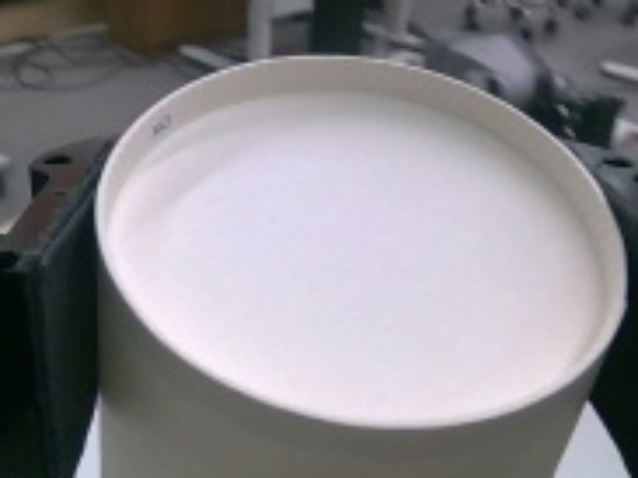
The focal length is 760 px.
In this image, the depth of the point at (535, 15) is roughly 3.337 meters.
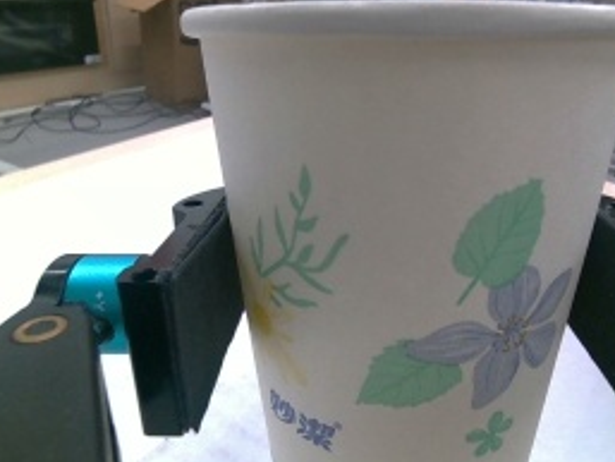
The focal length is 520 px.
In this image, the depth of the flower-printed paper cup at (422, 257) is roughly 0.065 meters.
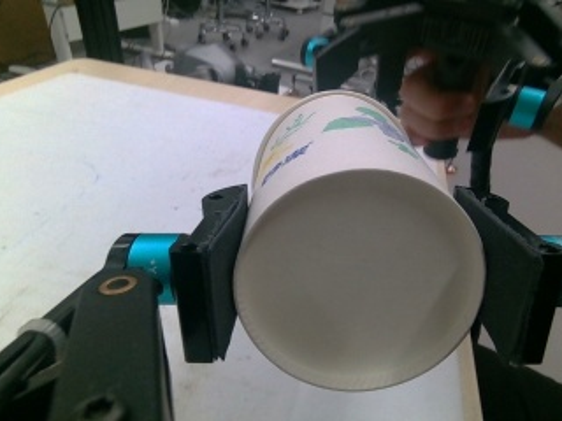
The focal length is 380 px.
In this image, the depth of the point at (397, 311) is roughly 0.081 meters.
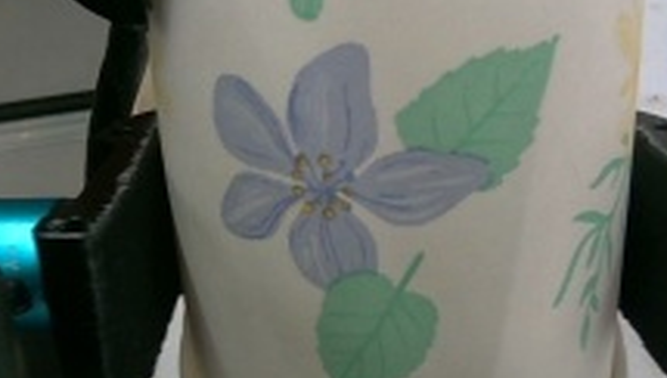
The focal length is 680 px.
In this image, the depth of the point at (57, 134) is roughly 1.482 meters.
